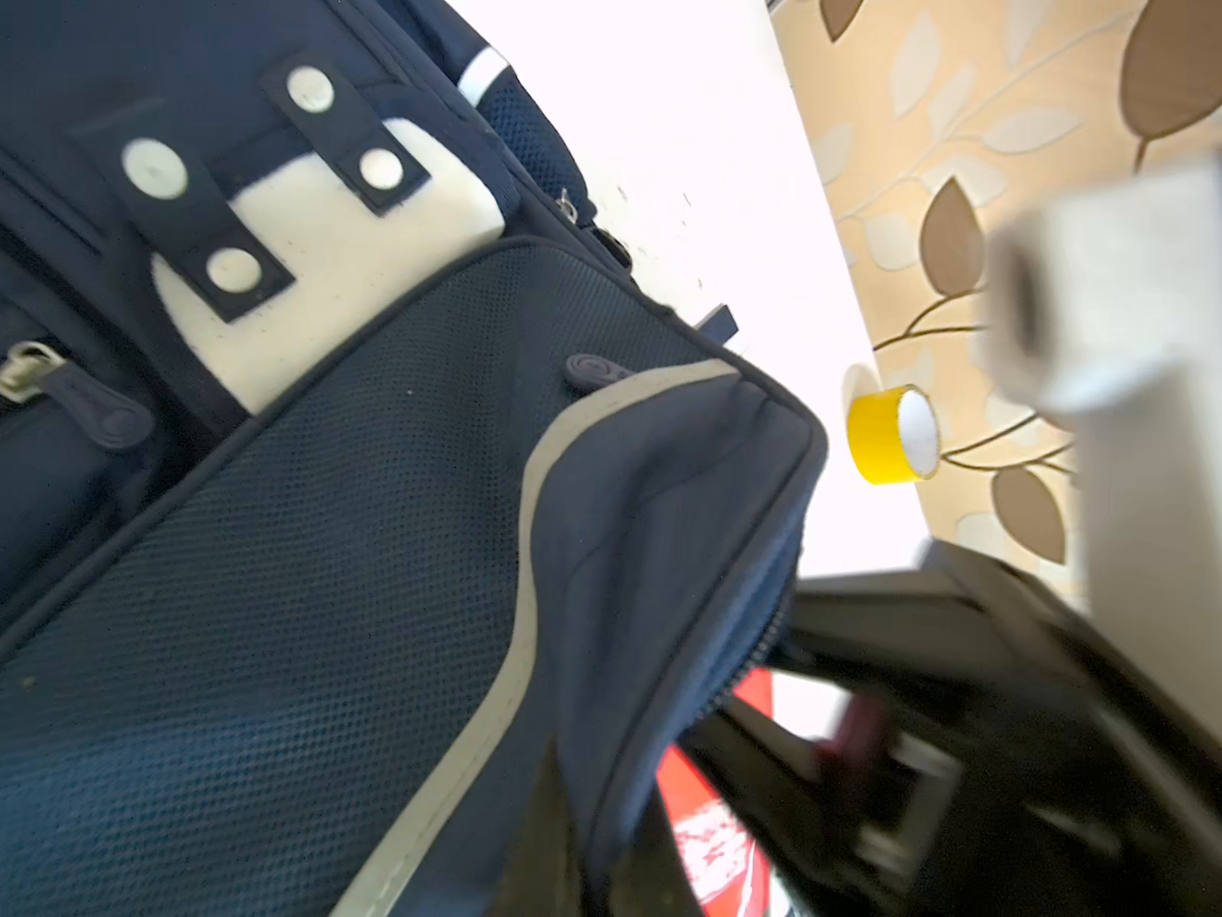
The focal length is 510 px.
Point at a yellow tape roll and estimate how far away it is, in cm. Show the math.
Position in the image: (894, 433)
Edges: (850, 449), (937, 426)
Size in pixels = √((937 − 850)² + (449 − 426)²) = 90 px
Actual size ≈ 9.1 cm
Depth = focal length × actual size ÷ size in pixels = 510 × 9.1 ÷ 90 = 51.6 cm
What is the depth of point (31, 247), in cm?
14.1
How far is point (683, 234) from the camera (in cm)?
41.4
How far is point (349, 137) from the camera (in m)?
0.189
